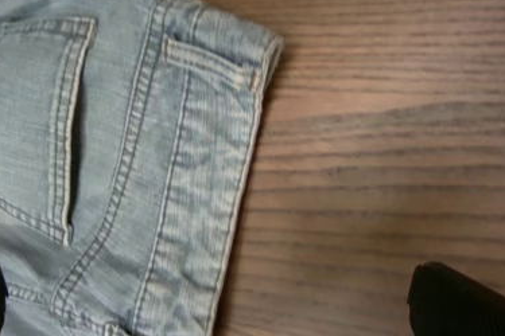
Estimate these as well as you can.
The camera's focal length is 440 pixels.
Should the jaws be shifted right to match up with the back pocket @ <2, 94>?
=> no
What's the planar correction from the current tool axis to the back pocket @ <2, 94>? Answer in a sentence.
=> Aligning the claw with the back pocket @ <2, 94> in gripper coordinates takes 14.1 cm to the left and 3.4 cm down.
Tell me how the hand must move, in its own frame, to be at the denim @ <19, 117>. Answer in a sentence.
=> The hand-frame displacement from the fingertips to the denim @ <19, 117> is 12.4 cm to the left, 4.4 cm down and 19.1 cm forward.
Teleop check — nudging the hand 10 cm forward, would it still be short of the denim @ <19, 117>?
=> yes
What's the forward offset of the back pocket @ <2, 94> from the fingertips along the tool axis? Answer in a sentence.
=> The approach-axis offset between the TCP and the back pocket @ <2, 94> is 20.6 cm.
